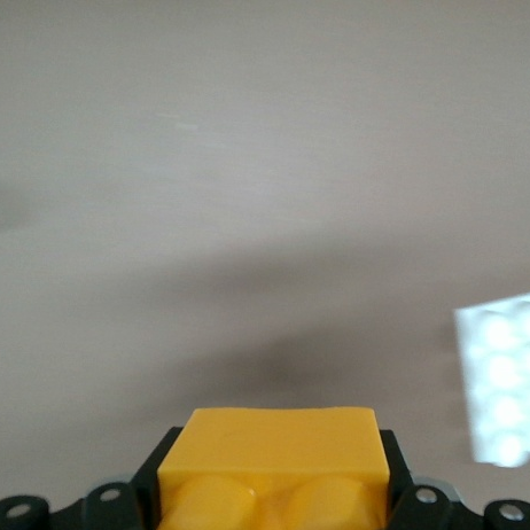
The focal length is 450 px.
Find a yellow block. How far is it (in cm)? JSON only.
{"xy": [254, 478], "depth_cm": 11.8}
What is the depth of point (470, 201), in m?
0.33
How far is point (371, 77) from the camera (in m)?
0.30
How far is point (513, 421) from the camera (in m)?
0.35
